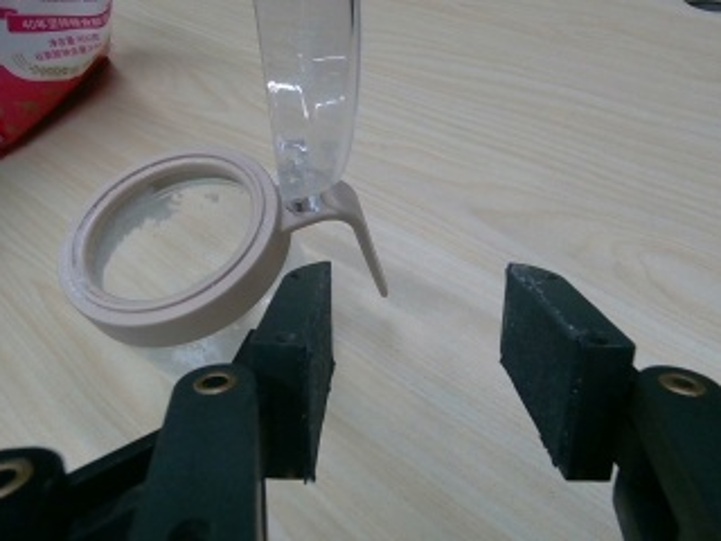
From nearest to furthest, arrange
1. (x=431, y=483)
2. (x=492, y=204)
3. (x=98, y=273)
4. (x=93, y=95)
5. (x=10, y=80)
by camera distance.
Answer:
(x=98, y=273)
(x=431, y=483)
(x=492, y=204)
(x=10, y=80)
(x=93, y=95)

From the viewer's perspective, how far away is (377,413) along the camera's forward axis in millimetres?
217

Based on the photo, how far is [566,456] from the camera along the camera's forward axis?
76 millimetres

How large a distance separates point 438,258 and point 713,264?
134 millimetres

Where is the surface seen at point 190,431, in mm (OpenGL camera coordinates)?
(-21, -20, -61)

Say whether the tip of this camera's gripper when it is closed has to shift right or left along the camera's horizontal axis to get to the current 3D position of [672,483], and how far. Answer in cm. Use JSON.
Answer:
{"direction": "right", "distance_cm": 2.3}

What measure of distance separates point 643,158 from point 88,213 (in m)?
0.282

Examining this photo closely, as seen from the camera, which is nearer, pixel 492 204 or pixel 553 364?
pixel 553 364

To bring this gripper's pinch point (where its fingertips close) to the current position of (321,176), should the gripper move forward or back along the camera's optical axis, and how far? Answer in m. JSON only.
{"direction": "forward", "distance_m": 0.042}

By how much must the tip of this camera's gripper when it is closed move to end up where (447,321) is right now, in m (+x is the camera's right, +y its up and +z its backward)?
(0.029, -0.018, -0.125)

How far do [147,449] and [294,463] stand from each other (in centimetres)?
2.2

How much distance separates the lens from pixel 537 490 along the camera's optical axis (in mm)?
190

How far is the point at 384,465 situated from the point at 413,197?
0.490 ft

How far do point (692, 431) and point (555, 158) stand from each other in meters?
0.254

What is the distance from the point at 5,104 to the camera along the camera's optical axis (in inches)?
13.64

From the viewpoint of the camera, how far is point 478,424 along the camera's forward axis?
20.7 centimetres

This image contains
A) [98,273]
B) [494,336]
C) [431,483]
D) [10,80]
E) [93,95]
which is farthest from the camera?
[93,95]

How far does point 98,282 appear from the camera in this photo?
171 millimetres

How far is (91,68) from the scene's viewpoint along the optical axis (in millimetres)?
384

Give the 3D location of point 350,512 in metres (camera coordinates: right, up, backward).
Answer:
(-0.004, -0.097, -0.196)

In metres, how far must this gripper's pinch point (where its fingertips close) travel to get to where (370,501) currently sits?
0.122

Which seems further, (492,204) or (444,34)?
(444,34)

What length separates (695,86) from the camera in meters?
0.301

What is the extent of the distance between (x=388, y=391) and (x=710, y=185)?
0.207m

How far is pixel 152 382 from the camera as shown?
0.801 feet

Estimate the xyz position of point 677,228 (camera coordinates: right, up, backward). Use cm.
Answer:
(16.4, 2.2, -24.6)

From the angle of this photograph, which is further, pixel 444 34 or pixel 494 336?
pixel 444 34
